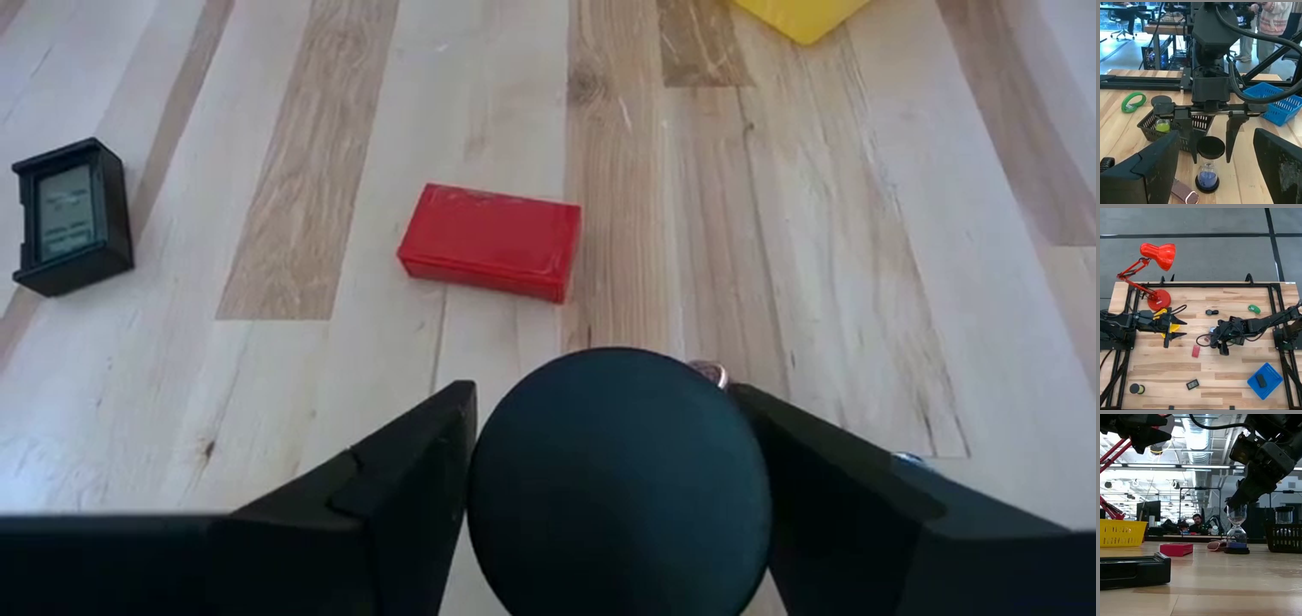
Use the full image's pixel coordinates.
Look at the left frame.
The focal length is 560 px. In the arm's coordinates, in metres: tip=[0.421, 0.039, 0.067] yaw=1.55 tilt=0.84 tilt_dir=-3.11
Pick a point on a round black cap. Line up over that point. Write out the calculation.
Round black cap: at (618, 477)
Going straight down, the gripper lands at: (602, 405)
Offset right in the picture ≈ 0.001 m
Offset up in the picture ≈ -0.018 m
Picture right, in the arm's axes = (cos(yaw), sin(yaw)) = (cos(1.55), sin(1.55)) = (0.021, 1.000)
Picture up, in the arm's axes = (-sin(yaw), cos(yaw)) = (-1.000, 0.021)
Move = offset right * picture right + offset up * picture up = 0.001 * (0.021, 1.000) + (-0.018) * (-1.000, 0.021) = (0.018, 0.001) m
Goal = tip + move = (0.421, 0.039) + (0.018, 0.001) = (0.439, 0.040) m
Length of the move = sqrt(0.018^2 + 0.001^2) = 0.018 m
Lined up to begin with (within 0.02 m)? 0.018 < 0.02, so yes
